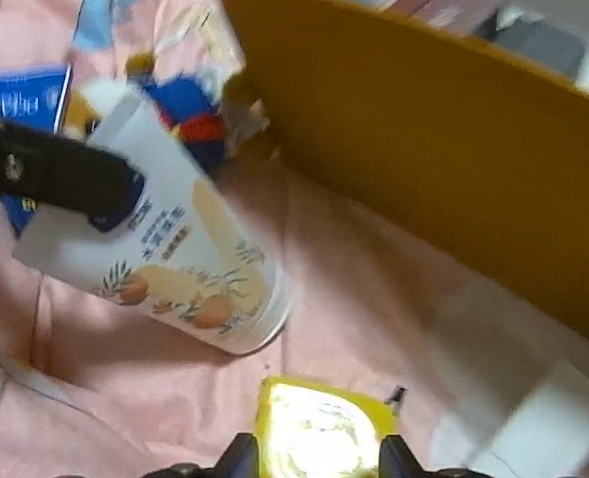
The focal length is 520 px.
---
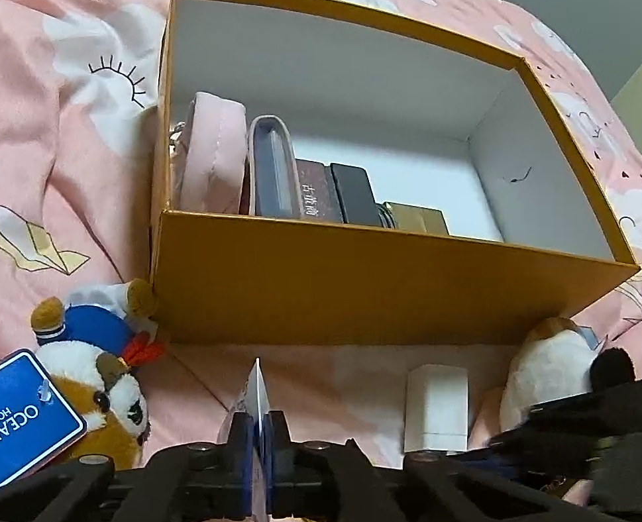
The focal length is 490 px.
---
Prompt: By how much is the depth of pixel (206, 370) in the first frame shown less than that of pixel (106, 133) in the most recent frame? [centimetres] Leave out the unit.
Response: 8.7

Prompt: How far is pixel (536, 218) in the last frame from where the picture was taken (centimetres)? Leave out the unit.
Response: 35.8

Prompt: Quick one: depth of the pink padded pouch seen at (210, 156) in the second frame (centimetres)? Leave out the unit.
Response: 19.1

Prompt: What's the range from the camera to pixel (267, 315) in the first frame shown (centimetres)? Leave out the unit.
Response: 21.2

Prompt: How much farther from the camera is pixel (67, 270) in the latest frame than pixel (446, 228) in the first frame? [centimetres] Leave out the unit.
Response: 3.7

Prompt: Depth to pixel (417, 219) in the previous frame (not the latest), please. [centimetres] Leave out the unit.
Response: 21.8

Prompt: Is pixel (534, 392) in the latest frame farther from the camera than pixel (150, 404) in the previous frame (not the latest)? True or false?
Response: True.

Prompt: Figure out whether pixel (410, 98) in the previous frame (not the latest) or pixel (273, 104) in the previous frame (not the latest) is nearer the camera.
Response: pixel (410, 98) in the previous frame (not the latest)

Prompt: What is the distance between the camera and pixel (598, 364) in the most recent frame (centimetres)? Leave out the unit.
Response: 23.5

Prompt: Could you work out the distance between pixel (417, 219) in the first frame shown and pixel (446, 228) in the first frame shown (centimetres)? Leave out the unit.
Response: 1.6

